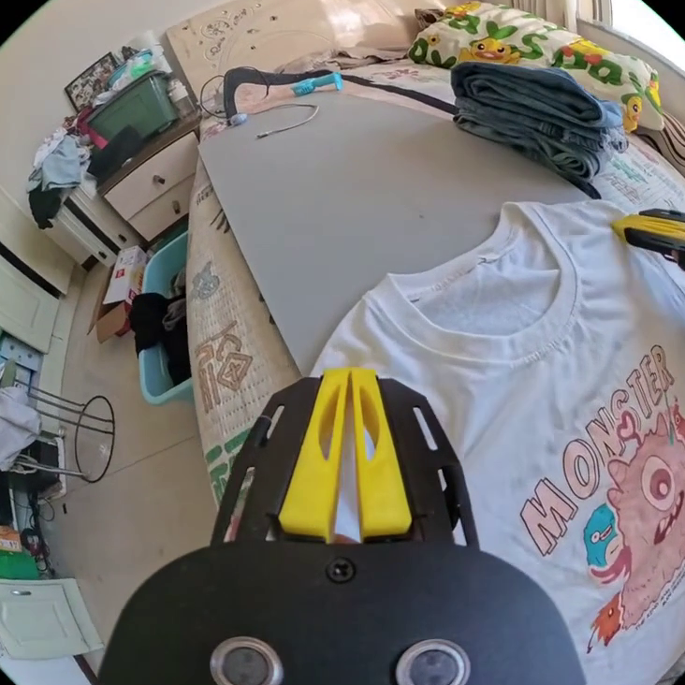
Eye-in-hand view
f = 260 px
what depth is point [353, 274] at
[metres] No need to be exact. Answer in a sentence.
Looking through the camera, point [353, 274] is about 0.30 m away.
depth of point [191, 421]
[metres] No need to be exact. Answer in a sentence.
Point [191, 421] lies at roughly 0.93 m from the camera.
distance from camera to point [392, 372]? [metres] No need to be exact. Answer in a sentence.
From the viewpoint of this photo, point [392, 372] is 0.23 m away.
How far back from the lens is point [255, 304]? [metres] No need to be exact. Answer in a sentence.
Point [255, 304] appears at a camera distance of 0.33 m.
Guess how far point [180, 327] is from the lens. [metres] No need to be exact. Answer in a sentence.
Point [180, 327] has a depth from the camera of 0.72 m.
